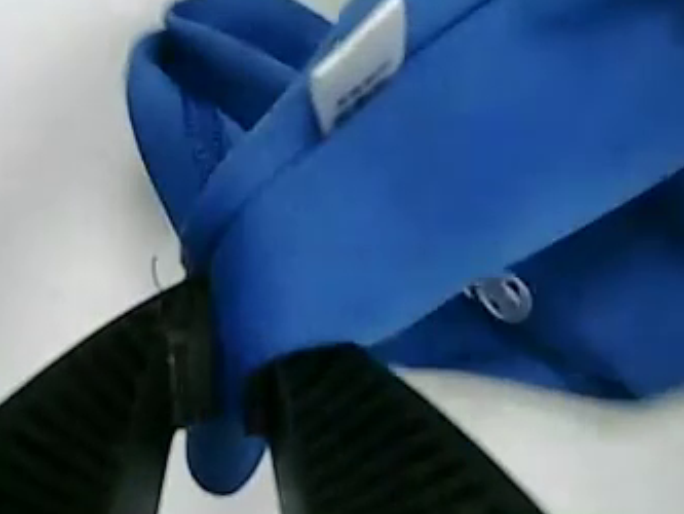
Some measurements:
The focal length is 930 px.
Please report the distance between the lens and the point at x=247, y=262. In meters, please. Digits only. 0.126
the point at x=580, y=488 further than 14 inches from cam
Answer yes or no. No
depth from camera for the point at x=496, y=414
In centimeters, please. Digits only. 24.6
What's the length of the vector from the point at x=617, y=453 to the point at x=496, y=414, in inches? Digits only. 1.2
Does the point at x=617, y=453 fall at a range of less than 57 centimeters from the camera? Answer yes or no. Yes
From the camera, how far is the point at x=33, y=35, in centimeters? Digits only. 24.2
